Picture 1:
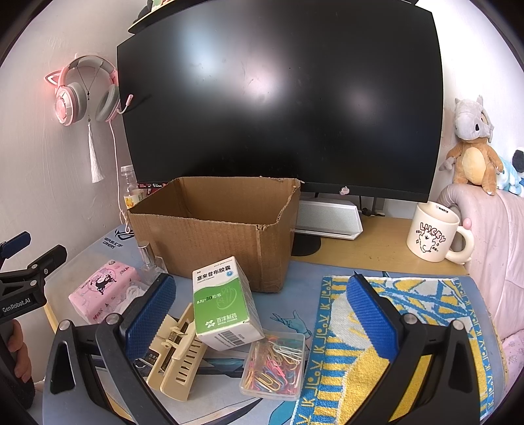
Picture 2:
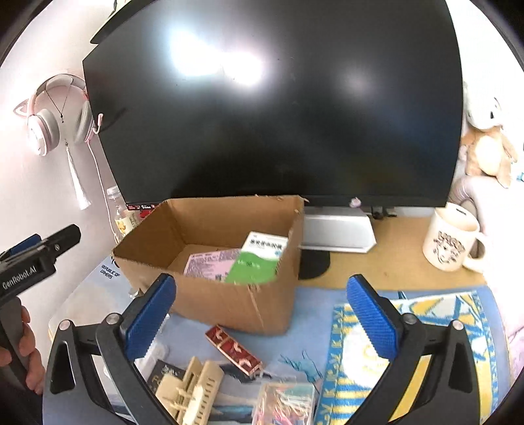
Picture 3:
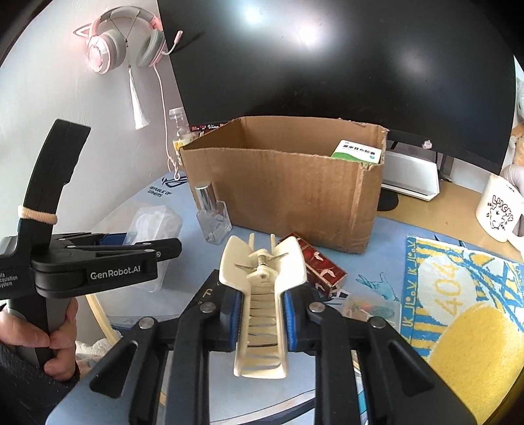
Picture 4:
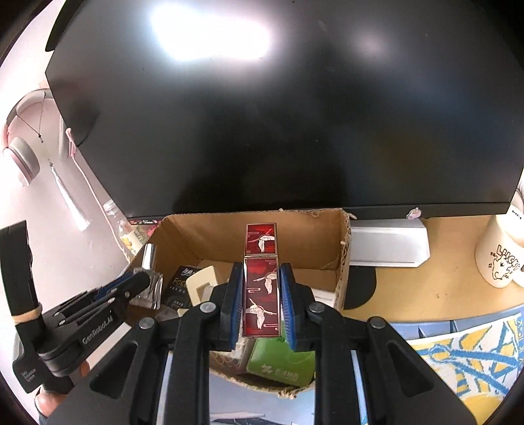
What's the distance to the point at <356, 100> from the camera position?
11.3 cm.
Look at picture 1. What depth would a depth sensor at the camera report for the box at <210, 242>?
21.3 cm.
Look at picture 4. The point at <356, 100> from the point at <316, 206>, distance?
11.1 cm.
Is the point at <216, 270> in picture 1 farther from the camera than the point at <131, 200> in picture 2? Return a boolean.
False
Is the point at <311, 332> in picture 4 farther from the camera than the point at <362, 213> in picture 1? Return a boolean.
False
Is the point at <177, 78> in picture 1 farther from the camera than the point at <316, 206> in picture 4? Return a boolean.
True
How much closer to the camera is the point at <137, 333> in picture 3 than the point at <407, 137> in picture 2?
13.4 cm.
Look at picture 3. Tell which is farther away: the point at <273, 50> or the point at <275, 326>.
The point at <273, 50>.
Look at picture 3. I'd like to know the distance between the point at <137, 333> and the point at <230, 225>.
19.8 cm.
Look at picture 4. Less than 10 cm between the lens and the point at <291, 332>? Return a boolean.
True
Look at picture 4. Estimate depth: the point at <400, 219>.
19.6 cm.
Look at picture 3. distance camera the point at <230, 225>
25.1 cm.
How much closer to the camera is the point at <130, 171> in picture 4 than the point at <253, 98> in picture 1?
4.1 cm.
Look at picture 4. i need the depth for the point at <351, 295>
21.7 cm.
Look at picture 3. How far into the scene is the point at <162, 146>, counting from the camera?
45.1 cm.
